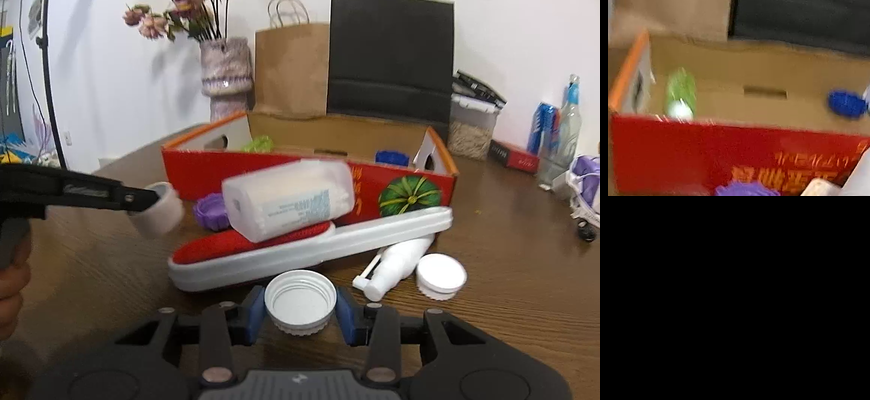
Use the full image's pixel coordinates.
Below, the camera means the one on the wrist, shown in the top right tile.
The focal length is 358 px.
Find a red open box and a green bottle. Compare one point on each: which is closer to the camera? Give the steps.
Red open box: at (783, 153), depth ≈ 25.4 cm
Green bottle: at (680, 93), depth ≈ 37.9 cm
Depths: 25.4 < 37.9
Closer to the camera: red open box
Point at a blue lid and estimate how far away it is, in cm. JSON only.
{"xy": [847, 102], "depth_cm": 44.0}
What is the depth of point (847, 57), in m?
0.457
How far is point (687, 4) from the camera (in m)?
0.554
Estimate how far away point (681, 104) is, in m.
0.351
